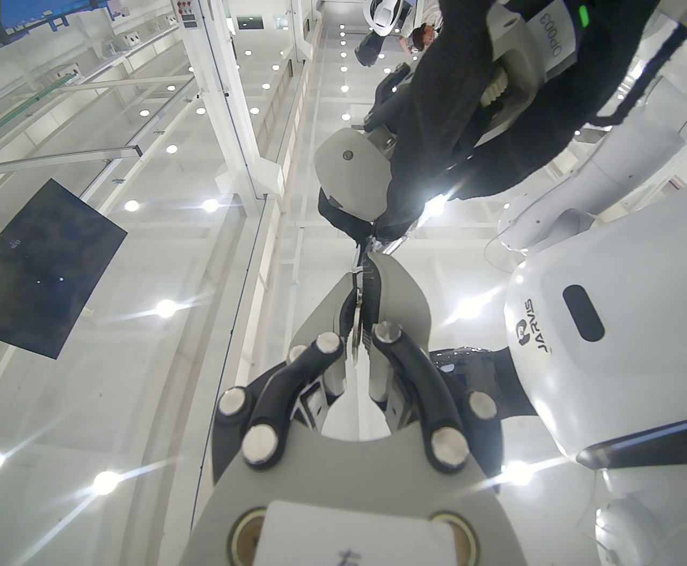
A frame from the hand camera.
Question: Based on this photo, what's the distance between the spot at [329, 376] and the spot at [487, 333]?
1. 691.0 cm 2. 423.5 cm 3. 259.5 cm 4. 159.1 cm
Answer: 2. 423.5 cm

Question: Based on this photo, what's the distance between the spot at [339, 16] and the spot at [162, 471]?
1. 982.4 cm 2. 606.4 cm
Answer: 1. 982.4 cm

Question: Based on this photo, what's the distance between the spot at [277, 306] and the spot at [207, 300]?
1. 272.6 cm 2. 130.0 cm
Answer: 2. 130.0 cm

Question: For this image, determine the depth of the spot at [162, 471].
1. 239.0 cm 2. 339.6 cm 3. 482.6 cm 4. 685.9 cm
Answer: 2. 339.6 cm

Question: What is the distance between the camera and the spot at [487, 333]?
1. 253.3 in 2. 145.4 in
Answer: 2. 145.4 in

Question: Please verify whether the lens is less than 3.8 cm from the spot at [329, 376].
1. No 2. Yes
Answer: 1. No

